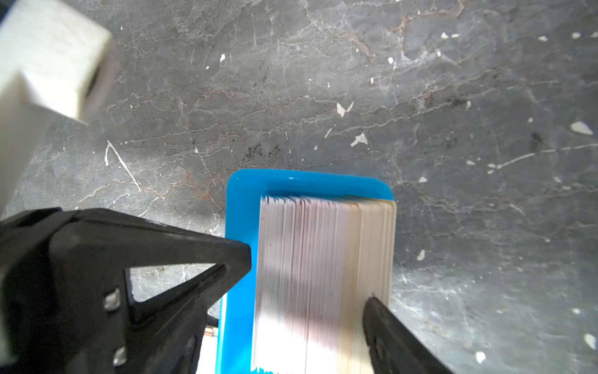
Q: Quick one: lateral offset from the jaws to the small blue plastic tray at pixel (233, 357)? Answer in a sentence.
A: That's 1.4 inches left.
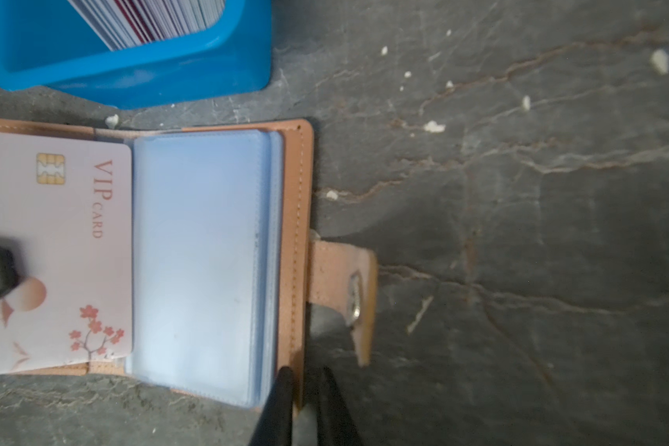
Q: Quick one: lateral offset from the jaws to the small blue plastic tray at pixel (49, 50)? Answer in a sentence.
A: That's 3.8 inches left.
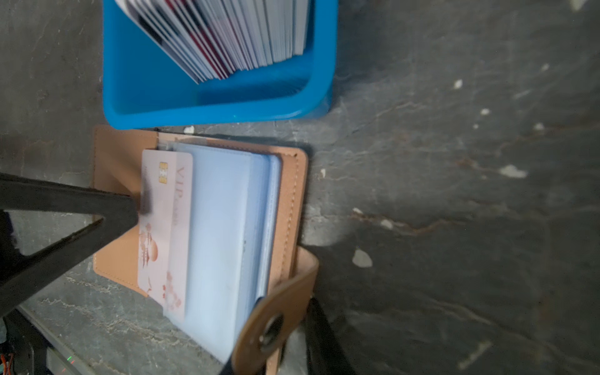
Q: Quick one: lateral offset from the jaws to the small blue plastic tray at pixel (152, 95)? Answer in a sentence.
A: That's 2.5 inches left.
